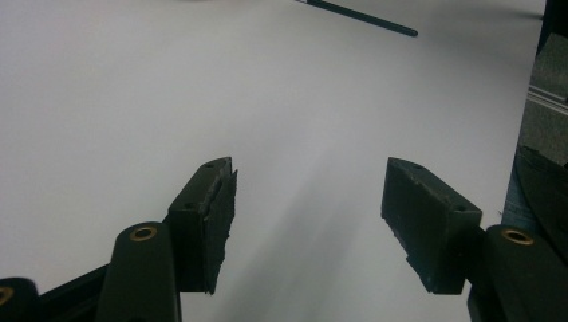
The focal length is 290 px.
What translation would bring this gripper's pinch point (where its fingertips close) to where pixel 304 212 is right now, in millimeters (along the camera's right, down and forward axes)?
(4, 25, 73)

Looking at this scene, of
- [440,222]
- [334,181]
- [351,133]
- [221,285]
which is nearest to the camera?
[440,222]

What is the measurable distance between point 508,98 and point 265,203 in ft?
0.73

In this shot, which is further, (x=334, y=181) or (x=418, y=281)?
(x=334, y=181)

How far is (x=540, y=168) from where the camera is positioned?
328 mm

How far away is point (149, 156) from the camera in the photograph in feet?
0.66

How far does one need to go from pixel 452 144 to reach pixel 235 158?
16.2 centimetres

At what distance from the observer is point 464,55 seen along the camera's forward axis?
26.8cm

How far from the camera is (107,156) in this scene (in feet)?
0.66

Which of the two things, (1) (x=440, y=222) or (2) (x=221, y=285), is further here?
(2) (x=221, y=285)

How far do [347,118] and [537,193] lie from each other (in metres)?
0.24

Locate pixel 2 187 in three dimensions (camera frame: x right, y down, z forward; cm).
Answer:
(-18.2, 1.7, 18.6)

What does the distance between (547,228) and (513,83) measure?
0.459ft

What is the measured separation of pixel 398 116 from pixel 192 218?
0.661ft

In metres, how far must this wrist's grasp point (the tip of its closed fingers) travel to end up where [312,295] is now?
0.08

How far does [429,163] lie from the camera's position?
20.9cm

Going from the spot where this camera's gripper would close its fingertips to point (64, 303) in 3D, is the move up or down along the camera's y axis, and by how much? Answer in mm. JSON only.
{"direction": "down", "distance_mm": 22}

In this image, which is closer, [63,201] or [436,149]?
[63,201]

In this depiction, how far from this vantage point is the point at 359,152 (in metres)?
0.21

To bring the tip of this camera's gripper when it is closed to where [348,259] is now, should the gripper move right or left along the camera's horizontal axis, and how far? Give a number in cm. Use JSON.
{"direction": "right", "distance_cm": 2.9}

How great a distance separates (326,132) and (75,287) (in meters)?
0.18

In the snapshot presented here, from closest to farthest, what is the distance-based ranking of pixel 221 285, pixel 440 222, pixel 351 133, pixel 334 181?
pixel 440 222
pixel 221 285
pixel 334 181
pixel 351 133

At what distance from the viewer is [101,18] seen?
0.27m

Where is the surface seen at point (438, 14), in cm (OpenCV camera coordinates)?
(15.9, -15.1, 29.7)

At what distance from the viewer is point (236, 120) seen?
0.22 metres

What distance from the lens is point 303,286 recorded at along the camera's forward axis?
16.4 centimetres

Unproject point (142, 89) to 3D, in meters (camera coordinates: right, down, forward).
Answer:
(-0.113, -0.058, 0.232)
